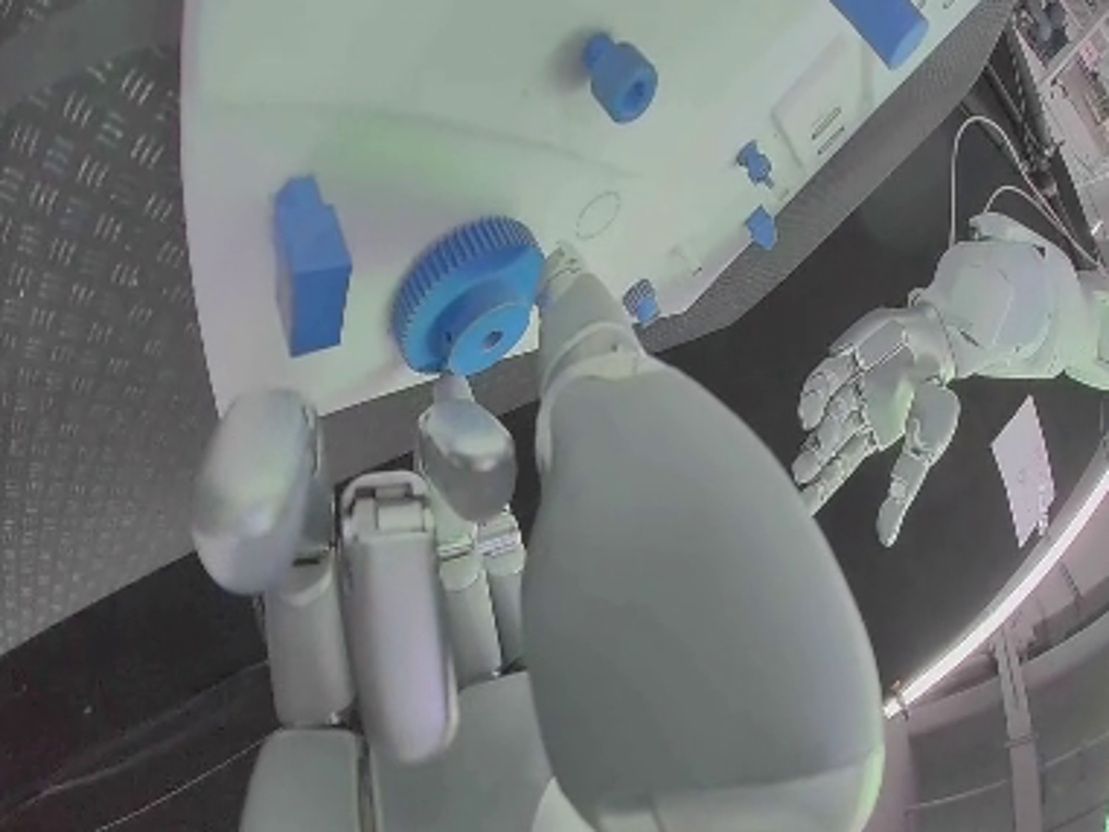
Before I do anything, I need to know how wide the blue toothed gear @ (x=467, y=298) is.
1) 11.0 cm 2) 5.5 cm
2)
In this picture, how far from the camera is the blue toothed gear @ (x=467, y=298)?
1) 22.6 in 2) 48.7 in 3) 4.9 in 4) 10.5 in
3)
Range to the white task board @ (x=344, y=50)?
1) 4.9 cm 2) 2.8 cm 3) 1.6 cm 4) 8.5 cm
1)
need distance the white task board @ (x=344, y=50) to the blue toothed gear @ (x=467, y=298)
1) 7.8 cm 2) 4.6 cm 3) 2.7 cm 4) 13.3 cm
1)
